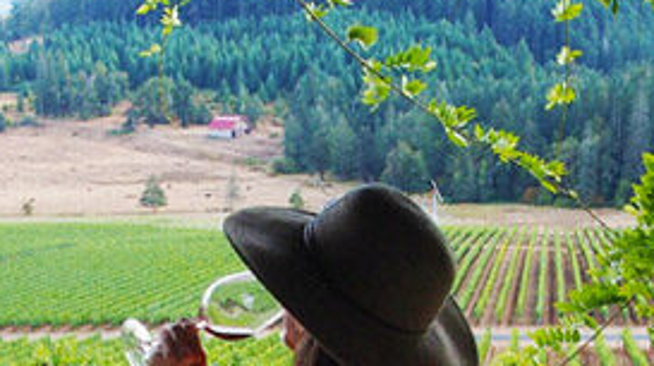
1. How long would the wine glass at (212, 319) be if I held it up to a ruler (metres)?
Approx. 0.222 metres
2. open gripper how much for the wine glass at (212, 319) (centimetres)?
Approx. 7.5 centimetres
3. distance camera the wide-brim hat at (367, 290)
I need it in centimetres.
Approx. 246.3 centimetres
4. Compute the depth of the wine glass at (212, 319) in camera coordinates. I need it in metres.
Approx. 2.784 metres
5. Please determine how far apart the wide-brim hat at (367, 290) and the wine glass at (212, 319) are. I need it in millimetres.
Approx. 379 millimetres
